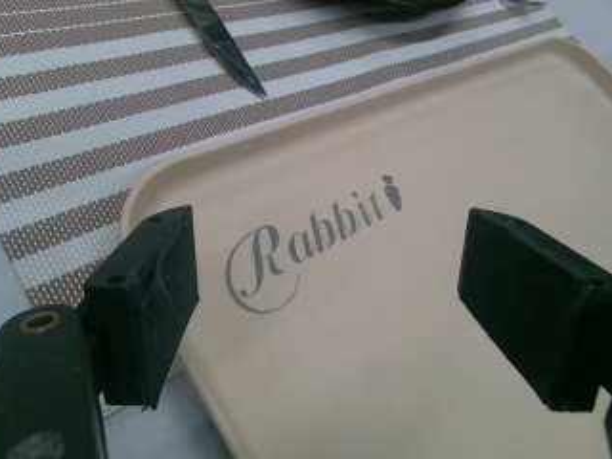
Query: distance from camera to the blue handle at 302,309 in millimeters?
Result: no blue handle in view
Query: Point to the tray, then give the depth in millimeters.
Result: 456,144, 240 mm
